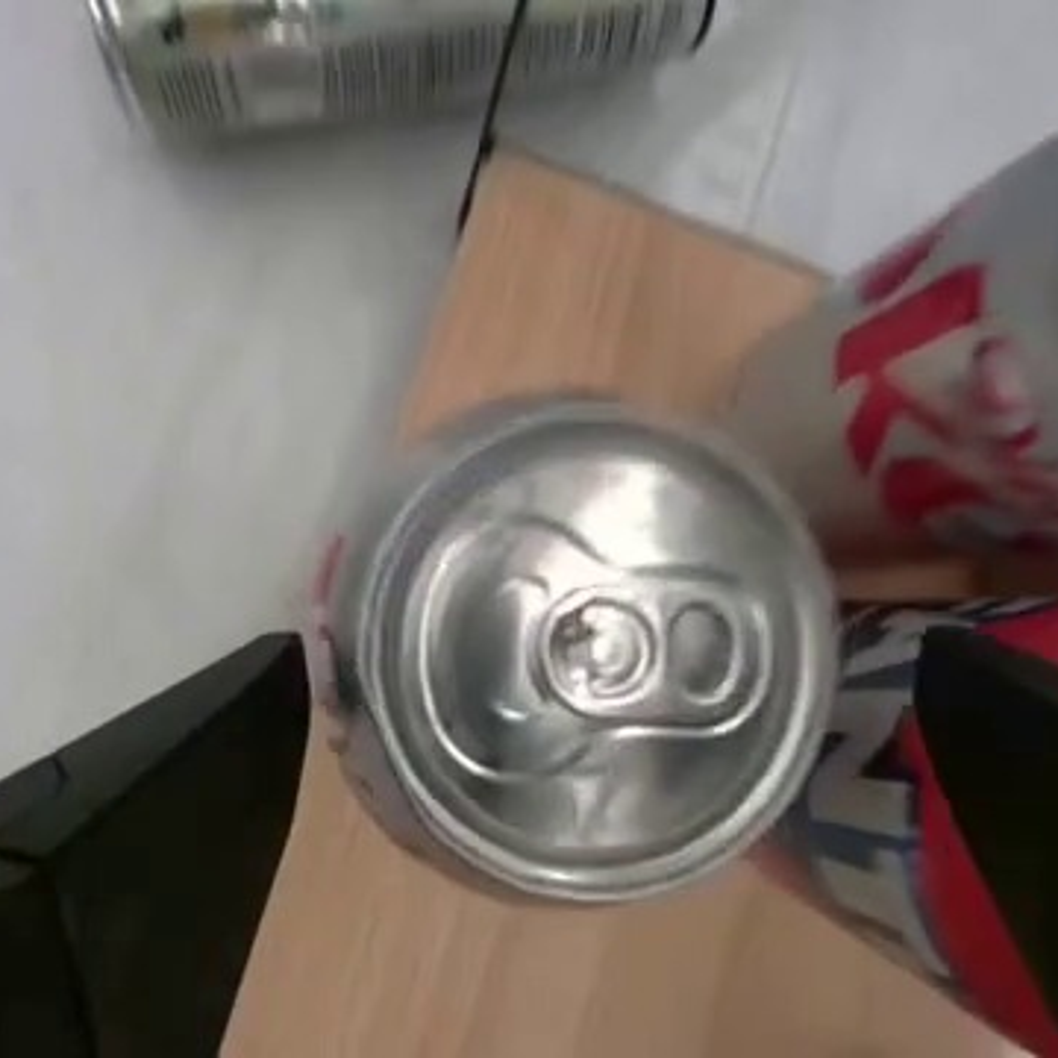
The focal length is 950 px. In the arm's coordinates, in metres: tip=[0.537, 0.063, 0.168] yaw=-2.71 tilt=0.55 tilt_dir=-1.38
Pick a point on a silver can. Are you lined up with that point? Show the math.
Silver can: at (574, 630)
Where the gripper would land: (610, 693)
Error right in the picture ≈ -0.005 m
Error up in the picture ≈ 0.007 m
Picture right, in the arm's axes = (cos(yaw), sin(yaw)) = (cos(-2.71), sin(-2.71)) = (-0.908, -0.418)
Picture up, in the arm's axes = (-sin(yaw), cos(yaw)) = (0.418, -0.908)
Move = error right × picture right + error up × picture up = -0.005 × (-0.908, -0.418) + 0.007 × (0.418, -0.908) = (0.007, -0.004) m
New position = tip + move = (0.537, 0.063) + (0.007, -0.004) = (0.544, 0.059) m
Length of the move = √(0.007² + (-0.004)²) = 0.008 m
Lined up (within 0.02 m)? 0.008 < 0.02, so yes
